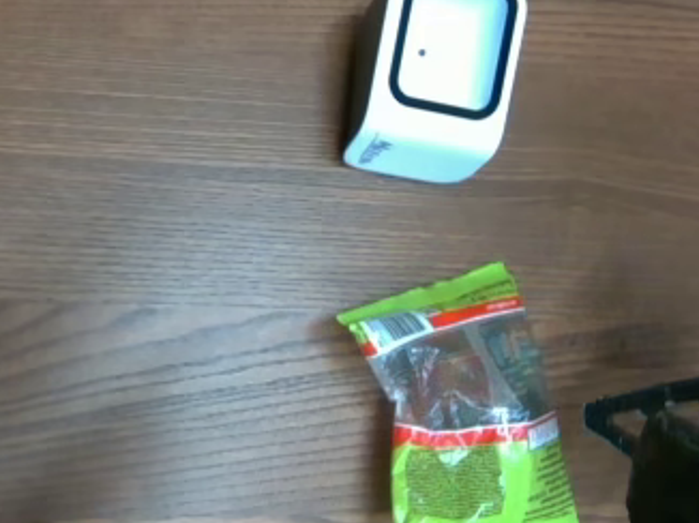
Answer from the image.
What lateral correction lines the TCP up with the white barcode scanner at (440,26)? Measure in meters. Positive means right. +0.111
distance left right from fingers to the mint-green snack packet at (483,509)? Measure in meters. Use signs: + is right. +0.127
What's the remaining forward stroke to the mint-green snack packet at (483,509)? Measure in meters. 0.202
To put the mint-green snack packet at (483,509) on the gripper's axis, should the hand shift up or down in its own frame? down
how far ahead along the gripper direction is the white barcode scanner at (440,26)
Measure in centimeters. 35.1
